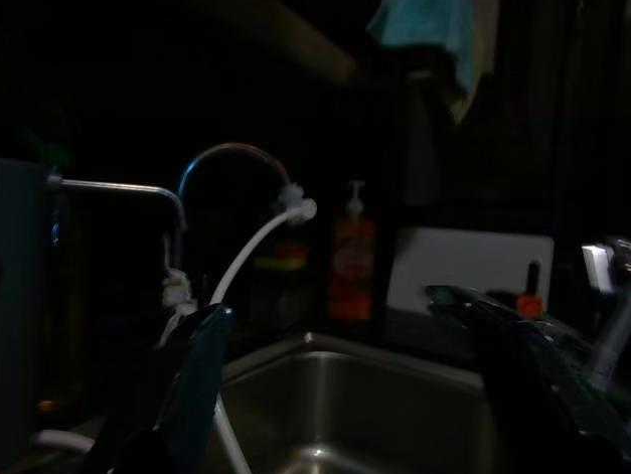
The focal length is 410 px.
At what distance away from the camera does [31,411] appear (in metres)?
0.346

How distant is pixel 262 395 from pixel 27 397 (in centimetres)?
31.3

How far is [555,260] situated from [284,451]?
1.960ft

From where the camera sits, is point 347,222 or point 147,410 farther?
point 347,222

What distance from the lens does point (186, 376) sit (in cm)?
7.6

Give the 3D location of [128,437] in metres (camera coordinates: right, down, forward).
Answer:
(-0.029, 0.031, 0.064)

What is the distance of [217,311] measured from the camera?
100 mm

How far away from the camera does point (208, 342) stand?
3.52 inches

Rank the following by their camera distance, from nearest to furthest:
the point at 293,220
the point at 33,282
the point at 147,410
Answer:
1. the point at 147,410
2. the point at 33,282
3. the point at 293,220

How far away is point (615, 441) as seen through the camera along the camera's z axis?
6.0cm

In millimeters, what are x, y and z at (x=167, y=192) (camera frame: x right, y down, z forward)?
(-138, -42, 383)

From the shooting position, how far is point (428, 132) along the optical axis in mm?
886

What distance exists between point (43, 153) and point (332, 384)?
51.2cm

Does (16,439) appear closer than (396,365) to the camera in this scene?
Yes

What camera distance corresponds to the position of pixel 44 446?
1.208 ft

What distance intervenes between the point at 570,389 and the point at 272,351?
0.604 m

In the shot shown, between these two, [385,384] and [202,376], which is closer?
[202,376]

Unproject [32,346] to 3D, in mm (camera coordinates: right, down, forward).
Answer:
(-229, 89, 334)

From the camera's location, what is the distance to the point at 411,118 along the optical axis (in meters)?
0.893

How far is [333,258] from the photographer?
779 mm

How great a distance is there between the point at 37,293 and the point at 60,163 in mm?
148

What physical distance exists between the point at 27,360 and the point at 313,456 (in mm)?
463

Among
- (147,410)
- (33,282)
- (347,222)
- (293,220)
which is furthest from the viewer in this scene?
(347,222)
